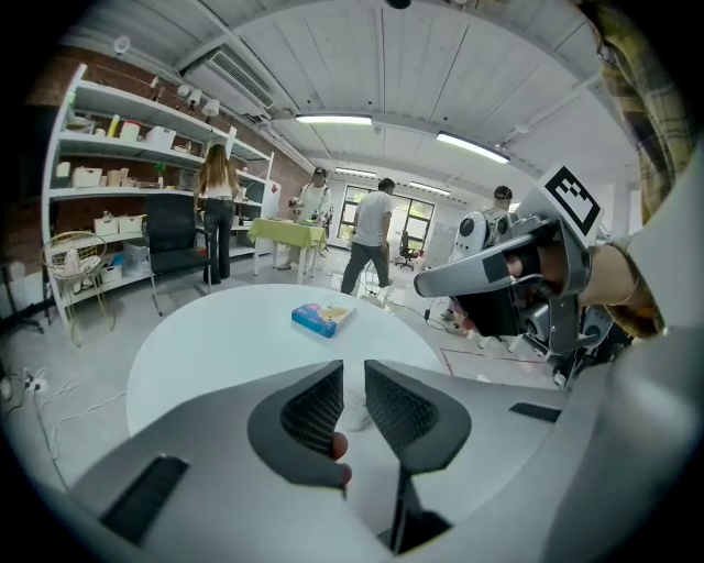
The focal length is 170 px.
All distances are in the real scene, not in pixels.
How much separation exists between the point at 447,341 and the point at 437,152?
3.709 m

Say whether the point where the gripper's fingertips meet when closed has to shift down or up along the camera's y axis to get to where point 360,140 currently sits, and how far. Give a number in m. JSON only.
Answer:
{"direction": "up", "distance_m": 3.242}

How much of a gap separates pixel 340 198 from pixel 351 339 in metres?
5.588

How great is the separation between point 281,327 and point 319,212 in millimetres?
2434

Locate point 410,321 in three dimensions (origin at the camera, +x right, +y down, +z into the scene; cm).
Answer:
(67.7, 49.5, 189.5)

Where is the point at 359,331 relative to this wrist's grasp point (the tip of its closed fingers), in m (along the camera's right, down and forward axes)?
(0.002, 0.049, 0.212)

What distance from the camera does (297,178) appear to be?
4.495 meters

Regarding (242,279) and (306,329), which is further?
(242,279)

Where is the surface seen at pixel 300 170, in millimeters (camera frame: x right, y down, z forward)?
(-1655, -3417, 4522)

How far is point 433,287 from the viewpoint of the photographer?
0.426ft

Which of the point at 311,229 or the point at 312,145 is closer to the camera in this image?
the point at 311,229

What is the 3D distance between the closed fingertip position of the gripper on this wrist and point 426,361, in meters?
0.221

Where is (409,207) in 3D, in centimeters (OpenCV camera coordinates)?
(192.0, -252.1, 531.2)

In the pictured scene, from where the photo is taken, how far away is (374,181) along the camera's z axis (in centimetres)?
482.9

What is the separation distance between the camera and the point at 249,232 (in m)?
1.920

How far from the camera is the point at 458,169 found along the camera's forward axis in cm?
325.7

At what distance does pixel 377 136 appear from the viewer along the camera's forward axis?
2849 mm

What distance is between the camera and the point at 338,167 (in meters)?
4.381

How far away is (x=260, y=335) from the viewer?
0.803 ft

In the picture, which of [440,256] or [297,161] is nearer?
[297,161]

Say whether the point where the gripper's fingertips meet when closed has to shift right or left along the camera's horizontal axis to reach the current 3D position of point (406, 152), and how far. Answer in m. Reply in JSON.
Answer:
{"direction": "right", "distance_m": 1.215}

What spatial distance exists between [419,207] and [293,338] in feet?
20.078

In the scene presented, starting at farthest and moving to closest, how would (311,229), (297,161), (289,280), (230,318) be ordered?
(297,161) → (289,280) → (311,229) → (230,318)

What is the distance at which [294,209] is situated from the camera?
235.3 cm

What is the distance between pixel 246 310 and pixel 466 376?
156.1cm

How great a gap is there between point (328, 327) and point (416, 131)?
3.226 meters

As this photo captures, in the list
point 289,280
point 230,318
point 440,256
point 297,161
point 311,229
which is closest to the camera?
point 230,318
